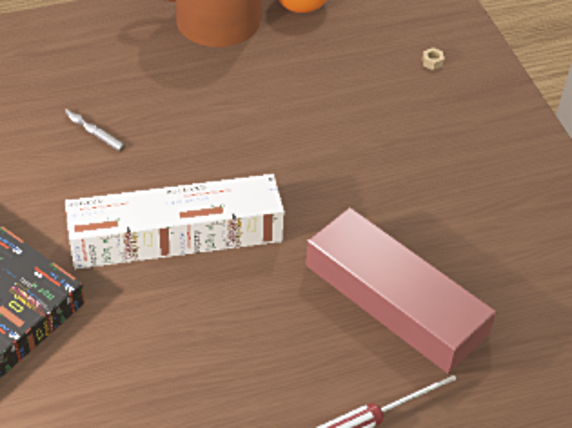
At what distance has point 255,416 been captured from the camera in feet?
2.95

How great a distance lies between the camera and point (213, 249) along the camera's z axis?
1.00 meters

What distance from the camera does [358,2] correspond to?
123.6cm

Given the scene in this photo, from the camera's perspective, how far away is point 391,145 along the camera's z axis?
1.10m

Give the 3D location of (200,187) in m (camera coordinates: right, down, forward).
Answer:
(-0.074, -0.023, 0.998)

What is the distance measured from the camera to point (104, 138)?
1081 mm

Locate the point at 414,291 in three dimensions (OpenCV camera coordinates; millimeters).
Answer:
(104, 63, 941)

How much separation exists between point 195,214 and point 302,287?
0.11m

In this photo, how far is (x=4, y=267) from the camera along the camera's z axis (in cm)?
94.9

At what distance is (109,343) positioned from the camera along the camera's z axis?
93.7cm

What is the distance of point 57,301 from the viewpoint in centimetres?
92.8
